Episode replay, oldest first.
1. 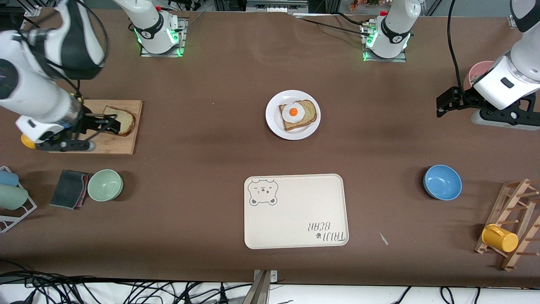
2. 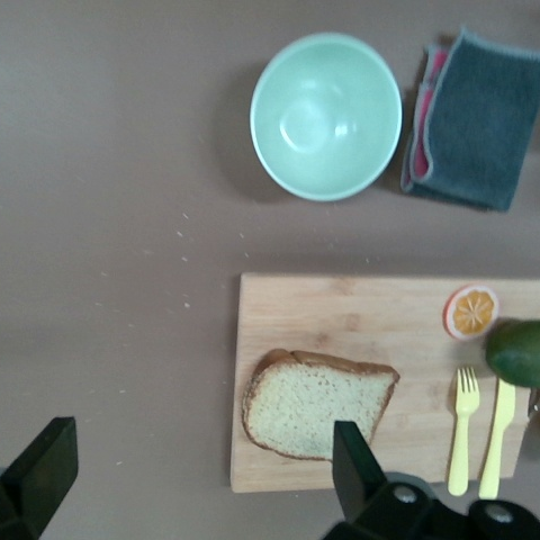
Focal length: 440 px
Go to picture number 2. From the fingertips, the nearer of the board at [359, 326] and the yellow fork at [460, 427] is the board.
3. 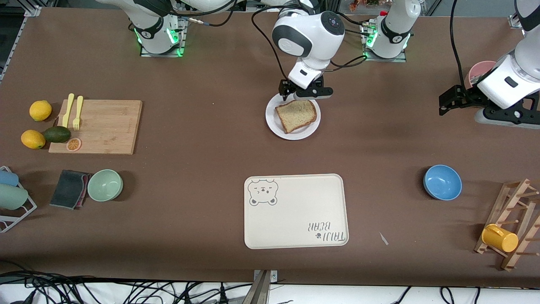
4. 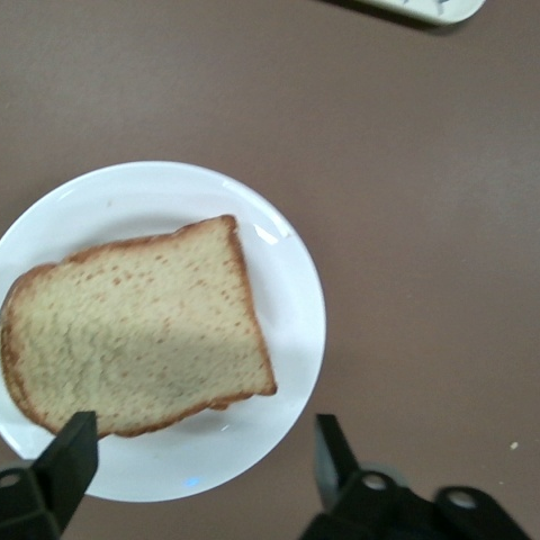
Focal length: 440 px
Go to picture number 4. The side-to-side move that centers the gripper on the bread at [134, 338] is 48 mm to the left.
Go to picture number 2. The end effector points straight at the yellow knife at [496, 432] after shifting 297 mm to the right and 151 mm down.
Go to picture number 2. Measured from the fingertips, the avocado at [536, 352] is 361 mm away.
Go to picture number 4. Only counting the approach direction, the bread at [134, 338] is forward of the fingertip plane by 91 mm.
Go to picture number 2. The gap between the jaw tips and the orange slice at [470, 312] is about 360 mm.
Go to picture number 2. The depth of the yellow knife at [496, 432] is 473 mm.
